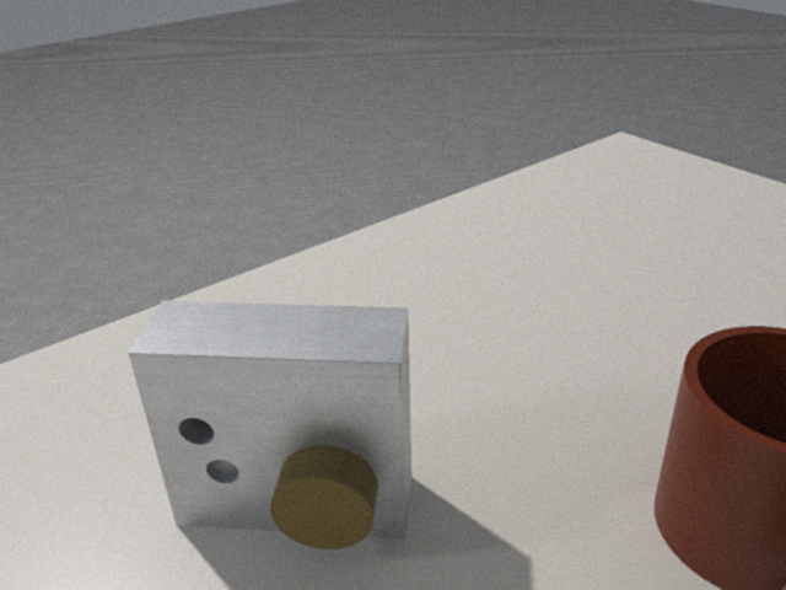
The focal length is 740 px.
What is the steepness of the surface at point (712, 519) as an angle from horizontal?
89°
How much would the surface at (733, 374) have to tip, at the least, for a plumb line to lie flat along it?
0°
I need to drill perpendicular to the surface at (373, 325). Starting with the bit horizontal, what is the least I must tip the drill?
90°
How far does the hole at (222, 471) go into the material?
0.6 centimeters
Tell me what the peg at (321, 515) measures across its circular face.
4.1 centimeters
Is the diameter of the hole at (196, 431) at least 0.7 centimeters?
Yes
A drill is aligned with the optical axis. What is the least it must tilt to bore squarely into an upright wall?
33°
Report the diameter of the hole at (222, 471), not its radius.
1.4 centimeters
